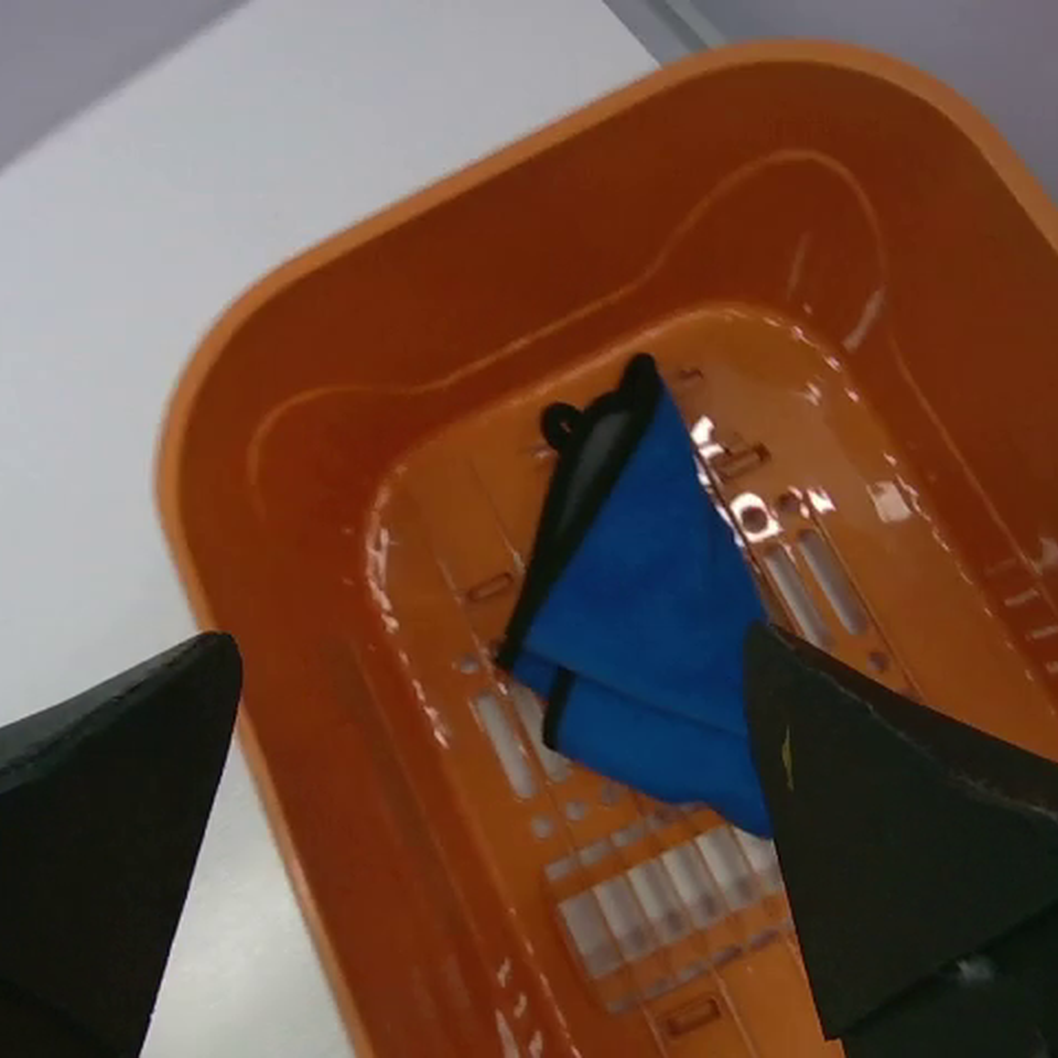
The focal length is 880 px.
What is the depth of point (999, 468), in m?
0.329
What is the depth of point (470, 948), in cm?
32.0
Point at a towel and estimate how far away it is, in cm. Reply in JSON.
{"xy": [657, 607], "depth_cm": 35.5}
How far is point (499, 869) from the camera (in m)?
0.365
